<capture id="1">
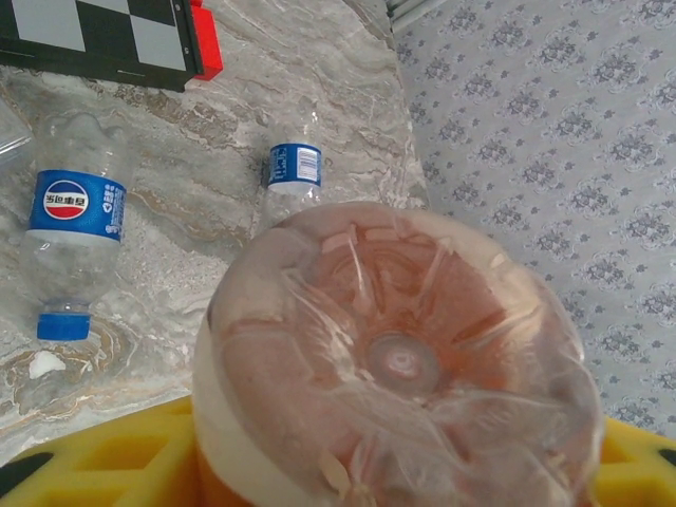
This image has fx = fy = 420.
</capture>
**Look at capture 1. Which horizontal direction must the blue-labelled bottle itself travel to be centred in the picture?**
Right.

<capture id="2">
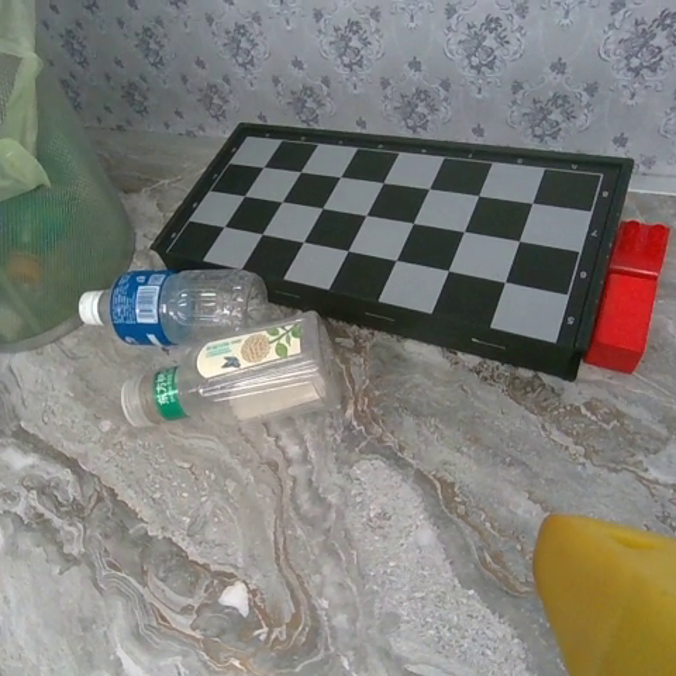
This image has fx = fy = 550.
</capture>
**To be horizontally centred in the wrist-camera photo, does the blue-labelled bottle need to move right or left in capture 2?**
Right.

